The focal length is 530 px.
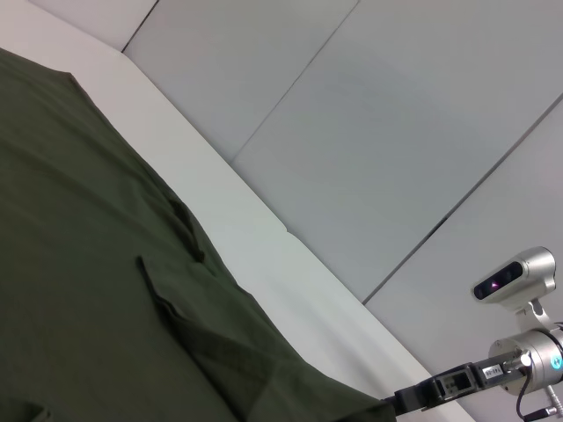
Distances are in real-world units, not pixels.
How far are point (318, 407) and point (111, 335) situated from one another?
8.31 inches

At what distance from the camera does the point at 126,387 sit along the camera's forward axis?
34.8 centimetres

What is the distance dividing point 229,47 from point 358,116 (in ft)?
1.042

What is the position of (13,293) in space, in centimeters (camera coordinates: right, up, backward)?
(-16.8, -5.1, -34.8)

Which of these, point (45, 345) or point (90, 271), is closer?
point (45, 345)

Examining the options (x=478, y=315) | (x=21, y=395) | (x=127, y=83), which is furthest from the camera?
(x=127, y=83)

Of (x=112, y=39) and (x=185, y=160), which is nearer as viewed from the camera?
(x=185, y=160)

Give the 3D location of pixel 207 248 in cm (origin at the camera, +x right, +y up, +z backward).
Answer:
(-7.8, -3.8, -60.9)

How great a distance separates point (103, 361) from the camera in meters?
0.352

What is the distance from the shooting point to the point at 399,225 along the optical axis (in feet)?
2.937

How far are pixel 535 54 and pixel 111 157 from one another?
2.118 ft

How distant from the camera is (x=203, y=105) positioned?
1093 millimetres

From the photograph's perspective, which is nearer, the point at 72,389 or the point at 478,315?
the point at 72,389

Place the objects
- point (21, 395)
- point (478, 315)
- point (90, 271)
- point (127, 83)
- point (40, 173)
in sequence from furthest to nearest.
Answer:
1. point (127, 83)
2. point (478, 315)
3. point (40, 173)
4. point (90, 271)
5. point (21, 395)

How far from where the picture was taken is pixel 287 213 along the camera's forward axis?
0.989m

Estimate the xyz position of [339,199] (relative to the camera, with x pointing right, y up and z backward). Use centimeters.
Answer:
(11.2, 2.8, -94.7)

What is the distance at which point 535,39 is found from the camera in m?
0.829

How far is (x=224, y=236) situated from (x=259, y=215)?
20.6 centimetres

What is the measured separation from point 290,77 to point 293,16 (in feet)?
0.386

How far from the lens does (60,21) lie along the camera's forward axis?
3.336 feet

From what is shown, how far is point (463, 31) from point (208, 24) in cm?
50.4

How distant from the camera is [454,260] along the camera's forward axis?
852 millimetres

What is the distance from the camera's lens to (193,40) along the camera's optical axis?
111.5 centimetres
